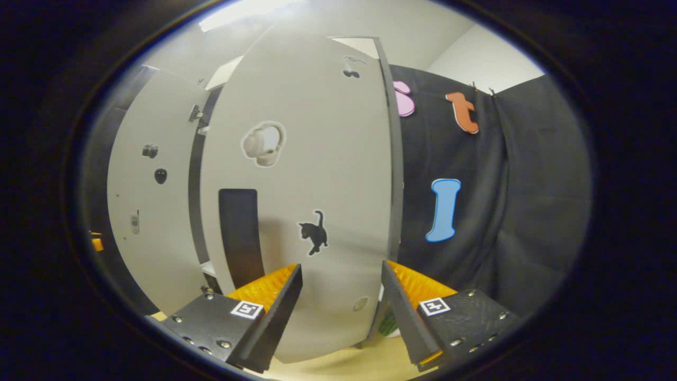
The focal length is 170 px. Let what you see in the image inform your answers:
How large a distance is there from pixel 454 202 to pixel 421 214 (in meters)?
0.176

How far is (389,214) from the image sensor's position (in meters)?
0.278

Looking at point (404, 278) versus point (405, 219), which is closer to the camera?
point (404, 278)

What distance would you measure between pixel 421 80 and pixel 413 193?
0.671m

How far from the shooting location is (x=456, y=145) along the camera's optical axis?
619 millimetres

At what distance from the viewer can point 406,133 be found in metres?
0.633

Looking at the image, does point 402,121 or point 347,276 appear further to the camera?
point 402,121

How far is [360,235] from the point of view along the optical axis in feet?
0.851

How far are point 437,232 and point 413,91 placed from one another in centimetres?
75.2

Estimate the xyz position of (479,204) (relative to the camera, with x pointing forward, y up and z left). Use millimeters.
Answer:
(608, -68, -677)

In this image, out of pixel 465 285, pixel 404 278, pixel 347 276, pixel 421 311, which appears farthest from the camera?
pixel 465 285

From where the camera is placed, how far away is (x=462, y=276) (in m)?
0.613

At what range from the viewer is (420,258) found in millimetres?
643

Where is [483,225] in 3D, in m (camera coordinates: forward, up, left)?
(0.603, -0.190, -0.722)

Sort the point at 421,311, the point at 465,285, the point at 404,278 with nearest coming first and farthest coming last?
the point at 421,311, the point at 404,278, the point at 465,285

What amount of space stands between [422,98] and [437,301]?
0.867 metres

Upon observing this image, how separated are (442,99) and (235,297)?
100.4 cm

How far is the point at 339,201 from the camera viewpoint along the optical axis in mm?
246

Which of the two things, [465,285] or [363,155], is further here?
[465,285]

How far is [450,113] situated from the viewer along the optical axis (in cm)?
61.8

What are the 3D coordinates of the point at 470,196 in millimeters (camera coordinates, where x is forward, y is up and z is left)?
(615, -25, -612)

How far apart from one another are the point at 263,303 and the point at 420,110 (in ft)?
2.777

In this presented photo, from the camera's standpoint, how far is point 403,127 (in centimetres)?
63.3
